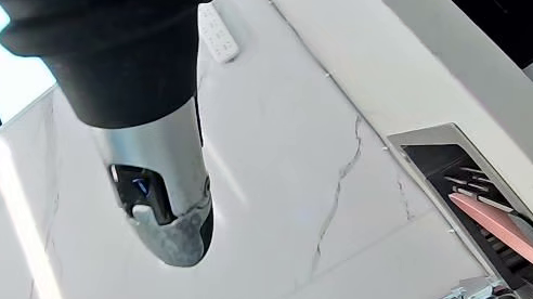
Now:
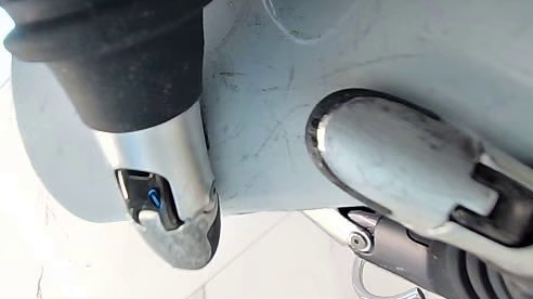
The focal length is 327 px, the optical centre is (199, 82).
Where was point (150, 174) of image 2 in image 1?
moved
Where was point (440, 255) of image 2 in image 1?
out of view
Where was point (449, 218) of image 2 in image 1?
moved
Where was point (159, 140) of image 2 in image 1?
moved
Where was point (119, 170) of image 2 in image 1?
on the gripper
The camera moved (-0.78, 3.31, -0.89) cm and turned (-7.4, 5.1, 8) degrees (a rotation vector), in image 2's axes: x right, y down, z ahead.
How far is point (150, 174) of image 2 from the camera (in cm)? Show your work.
Same point in image 1: it moved, so can't triangulate
Depth by eye ≈ 7.2 cm
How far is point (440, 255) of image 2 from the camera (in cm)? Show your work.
Same point in image 1: out of view, so can't triangulate
Depth by eye ≈ 10.4 cm
